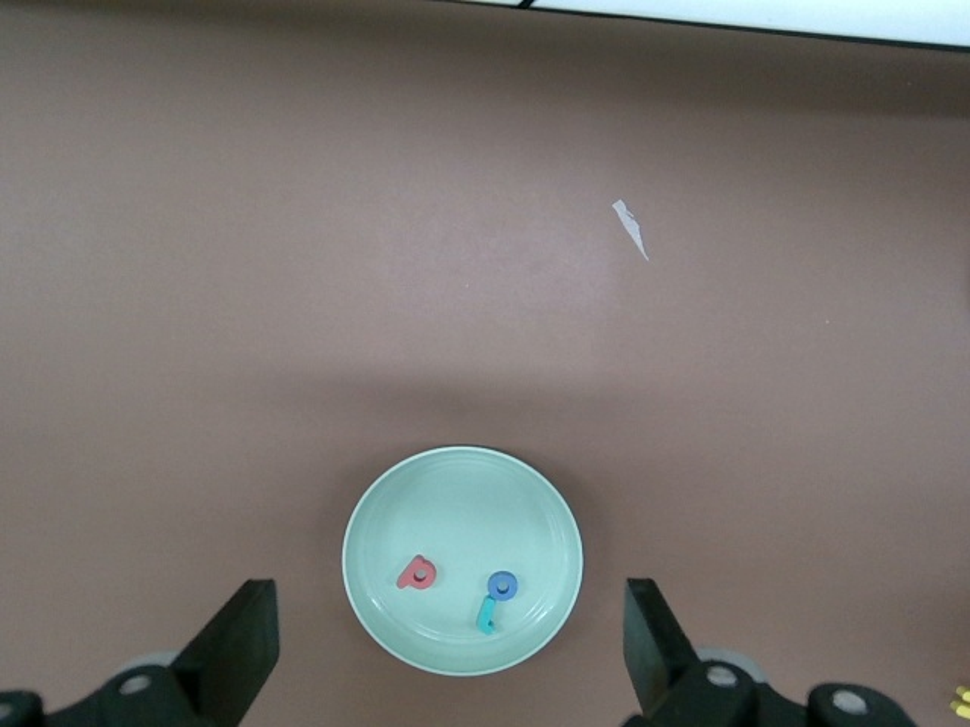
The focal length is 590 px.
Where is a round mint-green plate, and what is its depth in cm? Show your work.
Pixel: (466, 508)
Endpoints: (343, 561), (581, 561)
Apparent size = 581 - 343 = 238 px
Real size ≈ 19.6 cm
Distance from the camera = focal length * real size / apparent size = 590 * 19.6 / 238 = 48.6 cm
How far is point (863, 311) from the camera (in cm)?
48.7
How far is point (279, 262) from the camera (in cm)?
48.2
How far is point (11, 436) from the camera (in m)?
0.496
